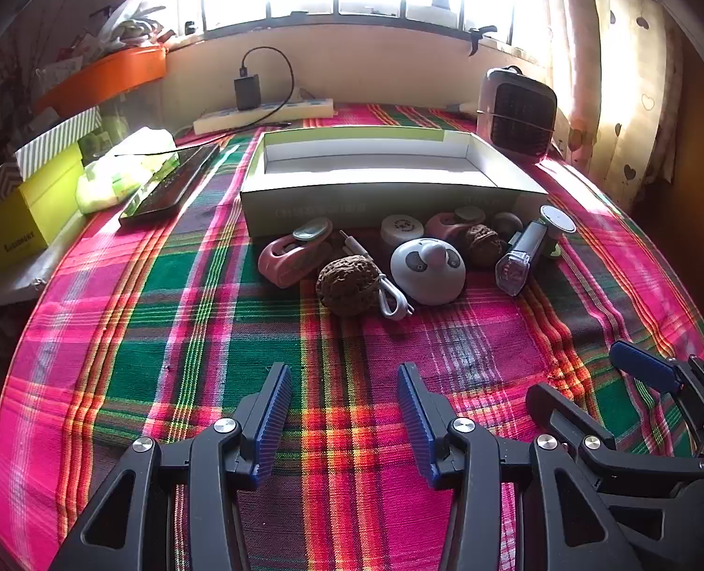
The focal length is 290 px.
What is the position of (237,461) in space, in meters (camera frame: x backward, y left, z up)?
(-0.063, 0.031, -0.048)

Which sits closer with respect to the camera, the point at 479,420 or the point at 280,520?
the point at 280,520

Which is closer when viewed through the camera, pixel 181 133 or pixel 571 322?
pixel 571 322

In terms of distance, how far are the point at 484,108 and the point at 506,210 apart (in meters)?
0.220

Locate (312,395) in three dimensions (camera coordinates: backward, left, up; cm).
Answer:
(-11.9, 1.7, -4.8)

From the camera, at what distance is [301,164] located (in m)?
0.275

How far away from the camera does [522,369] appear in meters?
0.126

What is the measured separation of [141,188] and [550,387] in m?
0.385

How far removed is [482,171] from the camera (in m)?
0.285

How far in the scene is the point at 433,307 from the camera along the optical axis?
0.154 meters

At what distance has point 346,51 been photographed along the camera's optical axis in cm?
45.2

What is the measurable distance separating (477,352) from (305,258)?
0.105m

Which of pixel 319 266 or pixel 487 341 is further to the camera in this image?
pixel 319 266

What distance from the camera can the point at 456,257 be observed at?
0.517 feet

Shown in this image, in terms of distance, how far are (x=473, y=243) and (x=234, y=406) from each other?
0.528ft

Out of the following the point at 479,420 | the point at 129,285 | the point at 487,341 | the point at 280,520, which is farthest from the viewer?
the point at 129,285

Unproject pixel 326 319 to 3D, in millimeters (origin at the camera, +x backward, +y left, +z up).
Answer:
(-148, 13, -17)

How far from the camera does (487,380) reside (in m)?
0.123

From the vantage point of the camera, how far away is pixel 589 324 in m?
0.145

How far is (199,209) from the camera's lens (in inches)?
8.82

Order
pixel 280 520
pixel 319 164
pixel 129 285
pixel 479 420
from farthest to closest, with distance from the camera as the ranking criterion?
pixel 319 164 → pixel 129 285 → pixel 479 420 → pixel 280 520

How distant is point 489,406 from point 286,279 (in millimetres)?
122

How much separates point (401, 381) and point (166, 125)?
695 millimetres
